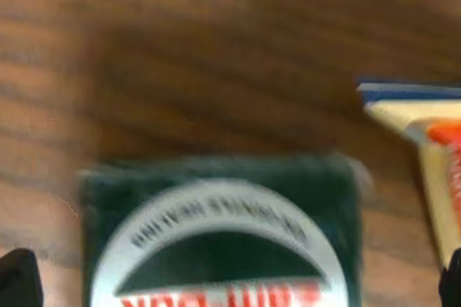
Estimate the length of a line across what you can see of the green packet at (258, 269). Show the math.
Real size ≈ 6.1 cm
Edges: (84, 269), (359, 269)
Apparent size = 359 - 84 = 275 px
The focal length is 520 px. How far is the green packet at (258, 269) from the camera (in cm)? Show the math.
Depth = focal length * real size / apparent size = 520 * 6.1 / 275 = 11.5 cm
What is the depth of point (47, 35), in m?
0.141
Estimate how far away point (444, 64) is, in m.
0.150
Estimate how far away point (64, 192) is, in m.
0.139
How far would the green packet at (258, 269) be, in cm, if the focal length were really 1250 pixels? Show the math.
Depth = focal length * real size / apparent size = 1250 * 6.1 / 275 = 27.7 cm
